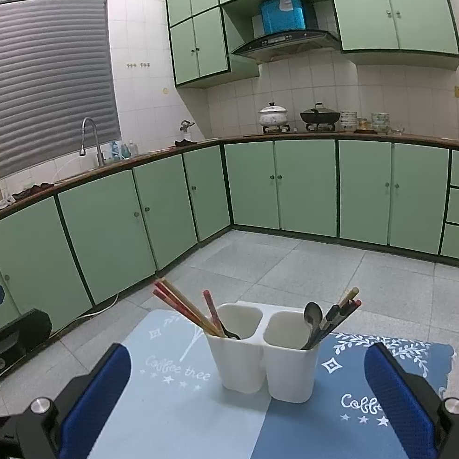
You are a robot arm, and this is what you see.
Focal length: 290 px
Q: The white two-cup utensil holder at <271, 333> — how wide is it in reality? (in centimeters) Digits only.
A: 14.1
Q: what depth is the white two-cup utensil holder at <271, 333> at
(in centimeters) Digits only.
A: 36.9
